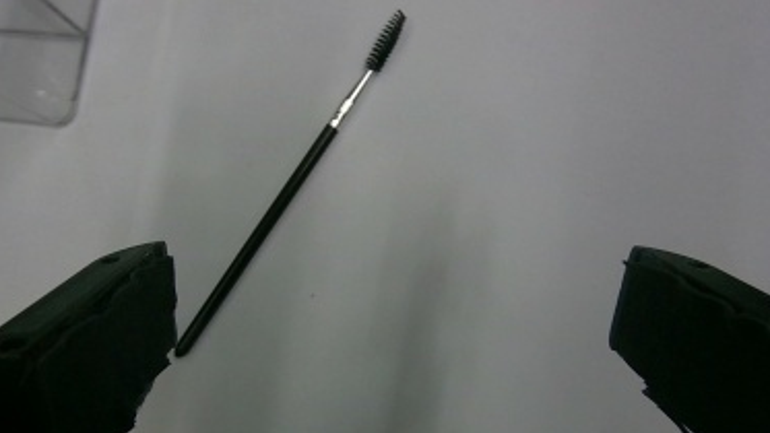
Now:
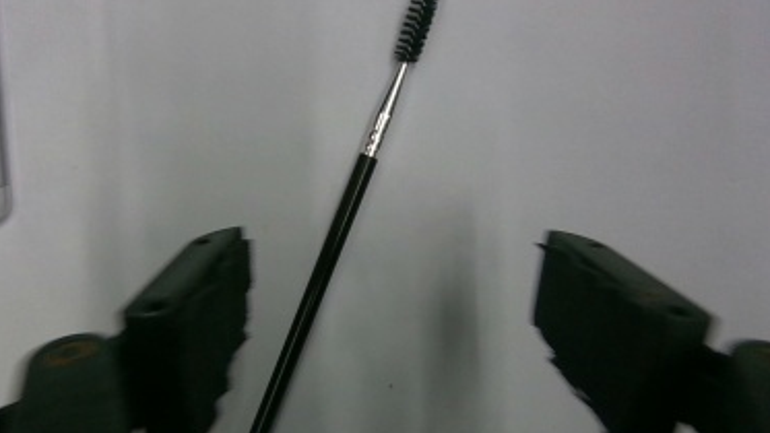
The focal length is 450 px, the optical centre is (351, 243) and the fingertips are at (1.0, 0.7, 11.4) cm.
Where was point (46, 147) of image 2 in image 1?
[110, 81]
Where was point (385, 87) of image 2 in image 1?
[353, 84]
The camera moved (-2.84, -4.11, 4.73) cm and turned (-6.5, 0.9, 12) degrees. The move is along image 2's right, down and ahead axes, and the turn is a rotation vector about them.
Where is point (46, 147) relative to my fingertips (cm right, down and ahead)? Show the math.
Match in image 1: (110, 81)
Lens distortion: small
Without the rotation = (110, 81) rotated by (6.5, -0.9, -12) degrees = (55, 78)
Shift in y = 78 - 147 = -69 px
Pixels from centre = 78 - 243 = -165 px
Depth = (focal length * move down - pixels from centre * move ahead) / shift = (450 * (-4.11) - (-165) * 4.73) / (-69) = (-1849.5 - (-780.45)) / (-69) = -1069.05 / (-69) = 15.5 cm
Right of the camera = (x - centre x) * depth / focal length = (46 - 351) * 15.5 / 450 = -10.5 cm
Down from the camera = (y - centre y) * depth / focal length = (147 - 243) * 15.5 / 450 = -3.3 cm
Offset = (right, down, depth) - fingertips = (-10.5, -3.3, 15.5) - (1.0, 0.7, 11.4) = (-11.5, -4.0, 4.1) cm
Would closing now pinch that exact spot? no
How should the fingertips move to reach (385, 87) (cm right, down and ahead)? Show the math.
Match in image 1: (353, 84)
Lens distortion: small
Without the rotation = (353, 84) rotated by (6.5, -0.9, -12) degrees = (306, 28)
Shift in x = 306 - 385 = -79 px
Pixels from centre = 306 - 351 = -45 px
Depth = (focal length * move right - pixels from centre * move ahead) / shift = (450 * (-2.84) - (-45) * 4.73) / (-79) = (-1278 - (-212.85)) / (-79) = -1065.15 / (-79) = 13.5 cm
Right of the camera = (x - centre x) * depth / focal length = (385 - 351) * 13.5 / 450 = 1.0 cm
Down from the camera = (y - centre y) * depth / focal length = (87 - 243) * 13.5 / 450 = -4.7 cm
Offset = (right, down, depth) - fingertips = (1.0, -4.7, 13.5) - (1.0, 0.7, 11.4) = (0.0, -5.4, 2.1) cm
Would closing now pinch that exact spot? no
